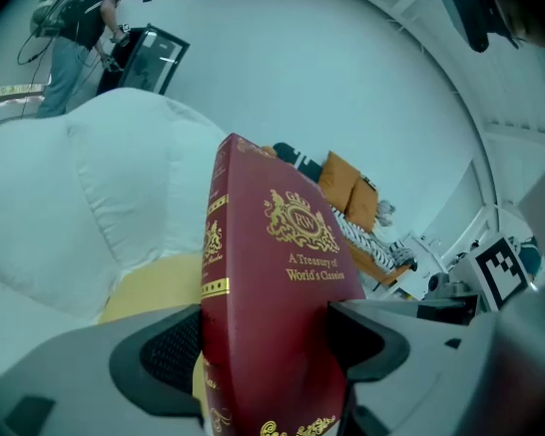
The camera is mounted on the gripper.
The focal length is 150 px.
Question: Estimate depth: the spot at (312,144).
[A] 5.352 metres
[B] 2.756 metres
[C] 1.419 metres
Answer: [C]

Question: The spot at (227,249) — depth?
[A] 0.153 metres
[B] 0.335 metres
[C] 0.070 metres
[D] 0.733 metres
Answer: [C]

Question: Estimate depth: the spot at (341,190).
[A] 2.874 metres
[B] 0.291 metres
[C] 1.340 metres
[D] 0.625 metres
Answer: [C]

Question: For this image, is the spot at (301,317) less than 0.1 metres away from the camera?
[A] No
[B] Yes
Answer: [B]

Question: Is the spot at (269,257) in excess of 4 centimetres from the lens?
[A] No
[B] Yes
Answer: [B]

